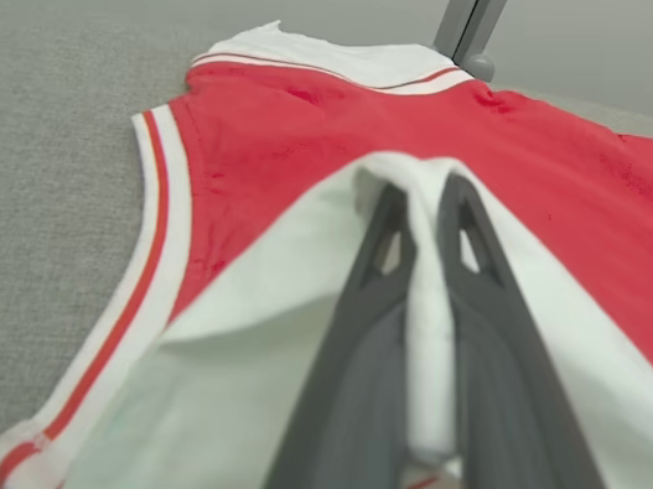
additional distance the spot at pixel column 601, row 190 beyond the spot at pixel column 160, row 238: 0.064 meters
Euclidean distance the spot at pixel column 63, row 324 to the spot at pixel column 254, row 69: 0.147 meters
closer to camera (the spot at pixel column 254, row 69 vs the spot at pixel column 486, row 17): The spot at pixel column 254, row 69
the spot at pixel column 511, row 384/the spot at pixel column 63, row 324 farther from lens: The spot at pixel column 63, row 324
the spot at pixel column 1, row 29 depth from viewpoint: 0.300 meters
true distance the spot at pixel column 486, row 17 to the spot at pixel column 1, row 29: 0.487 meters
